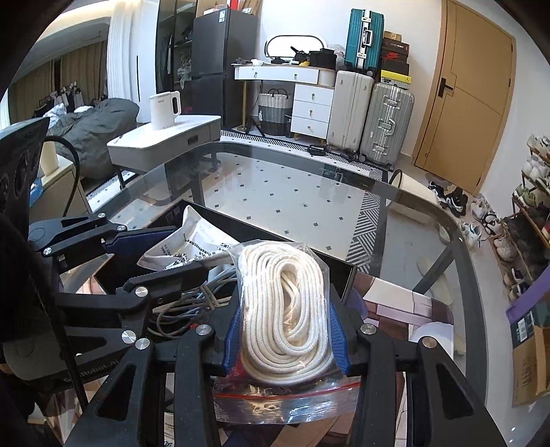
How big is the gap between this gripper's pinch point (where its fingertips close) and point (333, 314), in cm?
4.3

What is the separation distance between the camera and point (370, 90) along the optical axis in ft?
4.138

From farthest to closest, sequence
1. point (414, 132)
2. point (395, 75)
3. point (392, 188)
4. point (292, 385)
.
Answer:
1. point (414, 132)
2. point (395, 75)
3. point (392, 188)
4. point (292, 385)

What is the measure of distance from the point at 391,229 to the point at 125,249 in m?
0.361

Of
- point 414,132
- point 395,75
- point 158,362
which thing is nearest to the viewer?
point 158,362

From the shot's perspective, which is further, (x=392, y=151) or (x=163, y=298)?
(x=392, y=151)

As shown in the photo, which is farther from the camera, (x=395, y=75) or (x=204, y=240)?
(x=395, y=75)

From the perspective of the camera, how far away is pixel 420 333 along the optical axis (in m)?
0.184

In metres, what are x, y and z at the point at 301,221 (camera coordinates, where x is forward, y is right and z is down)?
(0.316, 0.025, -0.025)

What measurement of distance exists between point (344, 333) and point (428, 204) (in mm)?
471

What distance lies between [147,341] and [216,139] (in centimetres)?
134.5

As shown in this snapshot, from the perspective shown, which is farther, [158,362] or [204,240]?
[204,240]

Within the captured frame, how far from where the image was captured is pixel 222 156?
18.91 inches

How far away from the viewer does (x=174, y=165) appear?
425 millimetres

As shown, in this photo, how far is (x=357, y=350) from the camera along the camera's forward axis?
7.0cm

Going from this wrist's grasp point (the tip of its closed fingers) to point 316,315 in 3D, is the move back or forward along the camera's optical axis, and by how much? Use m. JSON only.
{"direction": "back", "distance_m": 0.028}

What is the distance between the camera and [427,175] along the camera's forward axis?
5.733ft

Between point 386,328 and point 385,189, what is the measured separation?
331 mm

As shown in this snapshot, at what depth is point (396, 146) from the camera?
144.1 centimetres

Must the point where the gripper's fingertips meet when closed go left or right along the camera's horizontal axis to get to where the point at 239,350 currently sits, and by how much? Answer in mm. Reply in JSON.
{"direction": "left", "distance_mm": 21}

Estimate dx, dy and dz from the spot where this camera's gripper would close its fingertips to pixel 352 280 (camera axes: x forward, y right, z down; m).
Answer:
(0.012, 0.046, -0.007)

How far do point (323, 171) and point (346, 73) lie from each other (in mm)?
1445

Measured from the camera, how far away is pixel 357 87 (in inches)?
50.13

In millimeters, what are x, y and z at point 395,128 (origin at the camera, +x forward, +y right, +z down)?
(1341, 872, -865)

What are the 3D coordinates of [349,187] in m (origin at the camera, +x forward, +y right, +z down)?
(0.416, 0.134, -0.106)

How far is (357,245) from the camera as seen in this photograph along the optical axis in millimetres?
287

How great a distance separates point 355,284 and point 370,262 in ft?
0.159
